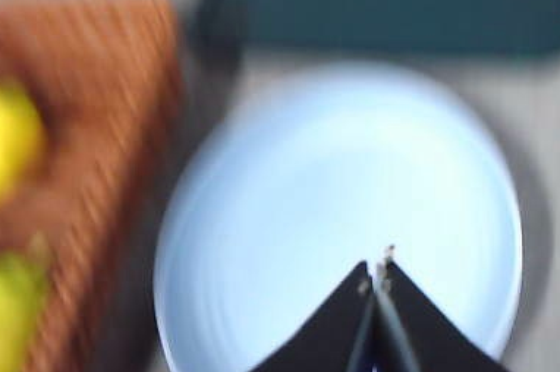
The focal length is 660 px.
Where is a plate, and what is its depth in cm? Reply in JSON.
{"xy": [334, 195], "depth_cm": 38.0}
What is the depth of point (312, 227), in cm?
37.6
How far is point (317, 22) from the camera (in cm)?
42.5
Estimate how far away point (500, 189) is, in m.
0.331
